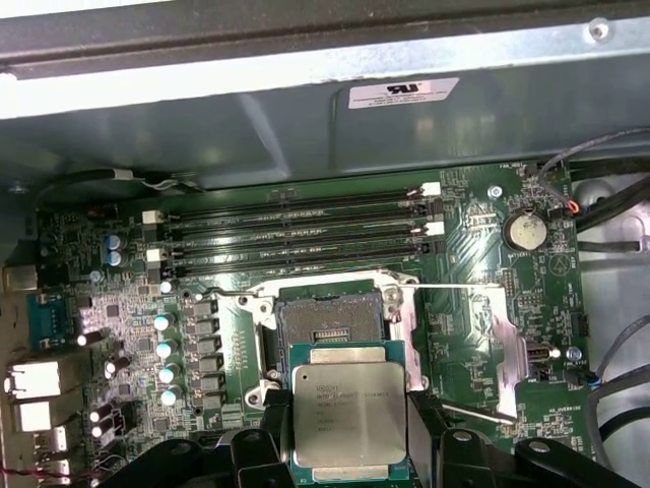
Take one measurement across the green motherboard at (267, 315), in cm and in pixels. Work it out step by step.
True span ≈ 30.4 cm
Edge pixels: (31, 321), (581, 308)
Span in pixels = √((581 - 31)² + (321 - 308)²) = 550 px
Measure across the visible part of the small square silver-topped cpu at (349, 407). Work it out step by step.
True span ≈ 3.7 cm
Edge pixels: (348, 364), (351, 465)
Span in pixels = √((351 - 348)² + (465 - 364)²) = 101 px
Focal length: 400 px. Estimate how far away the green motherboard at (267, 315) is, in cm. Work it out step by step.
Distance from the camera = focal length · true span / span in pixels = 400 · 30.4 / 550 = 22.1 cm
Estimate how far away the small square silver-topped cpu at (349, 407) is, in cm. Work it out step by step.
Distance from the camera = focal length · true span / span in pixels = 400 · 3.7 / 101 = 14.7 cm
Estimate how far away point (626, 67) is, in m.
0.109
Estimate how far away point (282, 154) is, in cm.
16.9
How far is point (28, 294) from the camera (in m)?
0.216
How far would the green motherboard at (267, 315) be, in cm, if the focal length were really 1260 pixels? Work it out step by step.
Distance from the camera = focal length · true span / span in pixels = 1260 · 30.4 / 550 = 69.6 cm
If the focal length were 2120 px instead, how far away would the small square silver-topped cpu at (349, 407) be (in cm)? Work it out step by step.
Distance from the camera = focal length · true span / span in pixels = 2120 · 3.7 / 101 = 77.7 cm
